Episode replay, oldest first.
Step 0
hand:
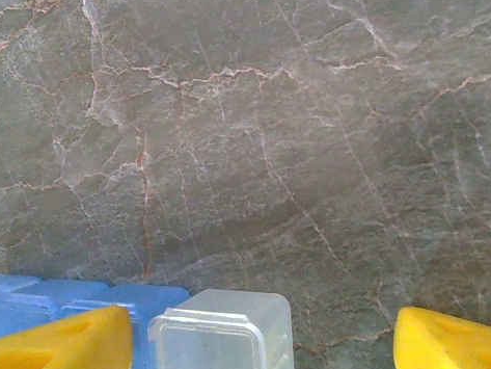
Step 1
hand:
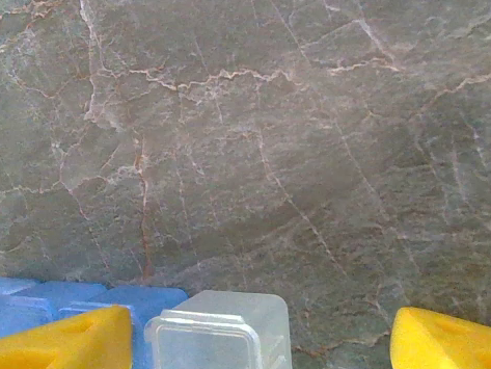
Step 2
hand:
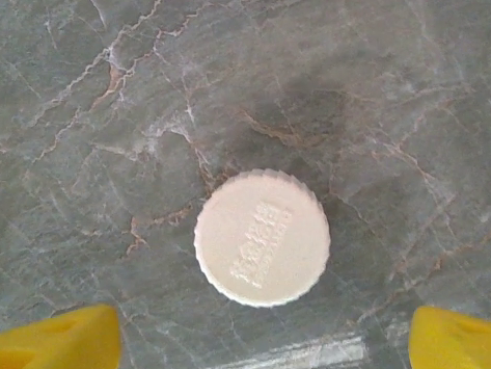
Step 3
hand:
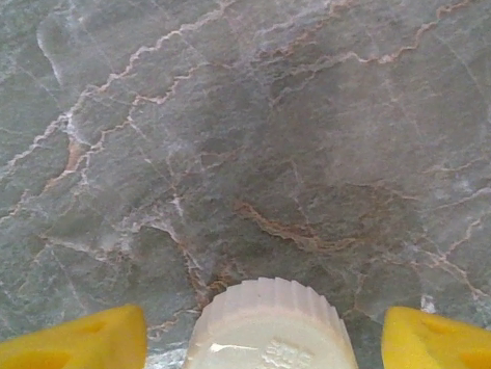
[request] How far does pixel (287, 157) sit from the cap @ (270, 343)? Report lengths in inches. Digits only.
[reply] 1.7
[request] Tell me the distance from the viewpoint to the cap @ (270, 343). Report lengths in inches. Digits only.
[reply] 3.6
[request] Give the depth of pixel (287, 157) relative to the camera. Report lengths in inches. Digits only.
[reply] 3.8
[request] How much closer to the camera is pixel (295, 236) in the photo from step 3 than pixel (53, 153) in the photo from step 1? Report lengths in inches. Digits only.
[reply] 1.3
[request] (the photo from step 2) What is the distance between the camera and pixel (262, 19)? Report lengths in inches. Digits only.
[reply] 4.9
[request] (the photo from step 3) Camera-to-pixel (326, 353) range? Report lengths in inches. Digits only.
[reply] 3.6
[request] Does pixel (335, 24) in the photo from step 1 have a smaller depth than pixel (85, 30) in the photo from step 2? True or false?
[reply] true
